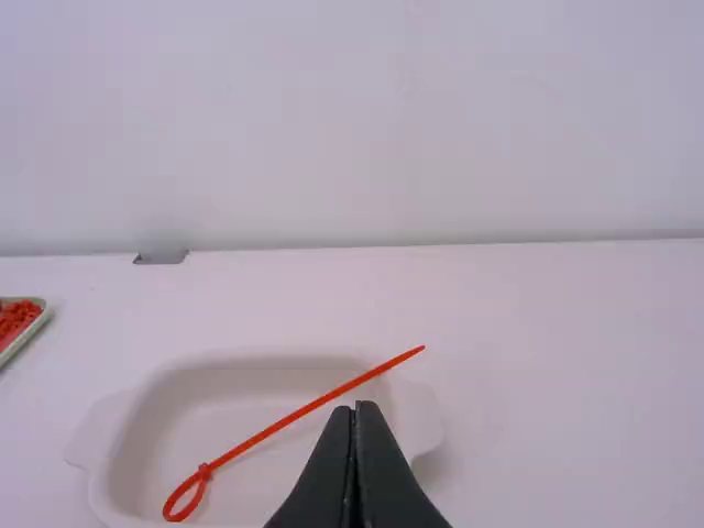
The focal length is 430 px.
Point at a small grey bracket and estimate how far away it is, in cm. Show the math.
Pixel: (162, 255)
Edges: (135, 257), (184, 257)
Apparent span = 184 - 135 = 49 px
Real span: about 6.7 cm
Distance from the camera = focal length * real span / apparent span = 430 * 6.7 / 49 = 58.8 cm
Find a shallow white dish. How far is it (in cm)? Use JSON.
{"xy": [143, 439], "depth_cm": 29.8}
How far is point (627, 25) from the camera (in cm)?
48.2
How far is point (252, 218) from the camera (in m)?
0.578
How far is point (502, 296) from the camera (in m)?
0.476
